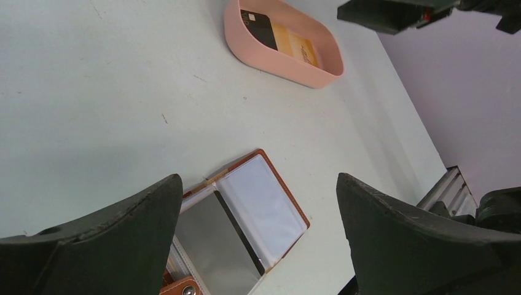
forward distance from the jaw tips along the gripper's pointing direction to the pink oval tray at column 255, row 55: 19.7 cm
